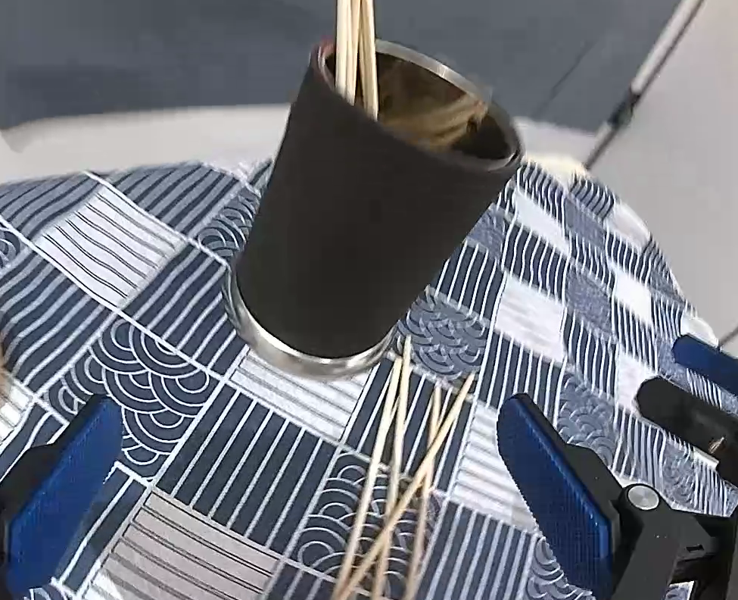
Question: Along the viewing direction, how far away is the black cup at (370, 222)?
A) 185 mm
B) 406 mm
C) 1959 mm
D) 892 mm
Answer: A

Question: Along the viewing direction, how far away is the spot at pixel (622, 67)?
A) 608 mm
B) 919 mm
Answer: A

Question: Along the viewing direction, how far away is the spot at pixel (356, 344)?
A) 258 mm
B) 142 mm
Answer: A

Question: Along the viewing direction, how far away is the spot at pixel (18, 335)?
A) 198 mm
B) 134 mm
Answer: A

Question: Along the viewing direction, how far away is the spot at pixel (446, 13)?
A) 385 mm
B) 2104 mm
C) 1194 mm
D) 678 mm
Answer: A

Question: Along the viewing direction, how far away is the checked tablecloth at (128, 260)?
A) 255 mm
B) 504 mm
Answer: A

